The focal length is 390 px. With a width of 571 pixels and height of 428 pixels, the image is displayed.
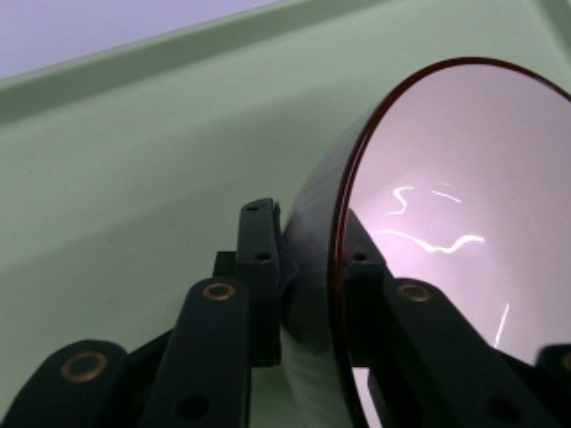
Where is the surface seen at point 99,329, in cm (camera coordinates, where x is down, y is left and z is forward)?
(3.3, 5.4, 10.8)

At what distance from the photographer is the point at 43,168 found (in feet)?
0.362

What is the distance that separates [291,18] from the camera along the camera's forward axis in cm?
15.5

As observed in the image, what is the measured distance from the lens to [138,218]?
0.391ft

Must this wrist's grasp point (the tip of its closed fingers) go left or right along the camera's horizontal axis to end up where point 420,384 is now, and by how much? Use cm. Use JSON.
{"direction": "right", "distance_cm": 1.8}

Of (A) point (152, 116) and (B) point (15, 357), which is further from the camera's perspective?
(A) point (152, 116)

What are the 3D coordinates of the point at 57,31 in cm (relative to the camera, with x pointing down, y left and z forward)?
(-6.1, 7.5, 12.2)

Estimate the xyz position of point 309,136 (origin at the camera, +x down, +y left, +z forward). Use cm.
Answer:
(-3.0, -0.9, 15.3)

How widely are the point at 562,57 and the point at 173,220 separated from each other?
243mm

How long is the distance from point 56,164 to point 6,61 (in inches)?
1.45

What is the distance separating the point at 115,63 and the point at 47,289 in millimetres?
73

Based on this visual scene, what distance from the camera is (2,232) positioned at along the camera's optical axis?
4.04 inches

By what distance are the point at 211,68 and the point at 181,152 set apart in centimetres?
3.6

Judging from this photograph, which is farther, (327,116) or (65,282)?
(327,116)

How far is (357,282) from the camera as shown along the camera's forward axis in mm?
73

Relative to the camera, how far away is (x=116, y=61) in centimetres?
11.9

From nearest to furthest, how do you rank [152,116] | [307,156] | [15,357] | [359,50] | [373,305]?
[373,305] → [15,357] → [152,116] → [307,156] → [359,50]

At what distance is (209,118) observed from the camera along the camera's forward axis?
0.137m

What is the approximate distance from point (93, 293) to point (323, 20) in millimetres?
140

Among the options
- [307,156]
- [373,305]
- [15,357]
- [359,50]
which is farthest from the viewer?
[359,50]

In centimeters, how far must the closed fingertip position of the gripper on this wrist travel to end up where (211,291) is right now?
4.5

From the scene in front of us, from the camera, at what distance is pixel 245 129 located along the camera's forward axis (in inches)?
5.59

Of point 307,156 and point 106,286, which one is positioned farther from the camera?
point 307,156

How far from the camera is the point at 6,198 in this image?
105 millimetres

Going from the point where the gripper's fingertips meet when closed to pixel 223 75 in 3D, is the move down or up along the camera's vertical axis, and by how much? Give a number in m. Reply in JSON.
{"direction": "up", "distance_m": 0.059}

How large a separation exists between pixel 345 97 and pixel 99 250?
11.4cm

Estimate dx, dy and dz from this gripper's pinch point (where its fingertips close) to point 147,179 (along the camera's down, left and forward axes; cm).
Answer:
(-1.9, 4.6, 0.9)
